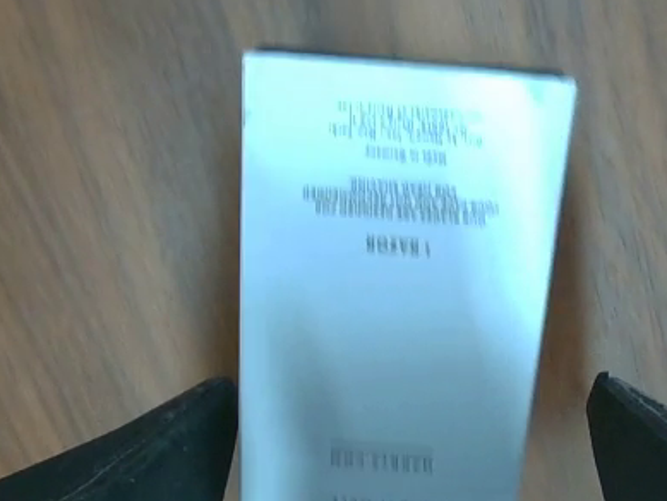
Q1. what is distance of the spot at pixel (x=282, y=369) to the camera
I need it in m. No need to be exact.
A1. Its depth is about 0.13 m.

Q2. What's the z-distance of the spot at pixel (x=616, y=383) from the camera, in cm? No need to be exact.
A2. That's 13 cm.

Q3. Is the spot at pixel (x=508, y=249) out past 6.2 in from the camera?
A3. No

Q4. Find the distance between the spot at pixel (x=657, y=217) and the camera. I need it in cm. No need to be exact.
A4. Somewhere near 15 cm.

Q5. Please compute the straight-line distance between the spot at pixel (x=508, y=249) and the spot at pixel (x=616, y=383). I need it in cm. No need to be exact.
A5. About 4 cm.

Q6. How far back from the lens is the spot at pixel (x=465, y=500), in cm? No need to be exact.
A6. It's about 13 cm away.

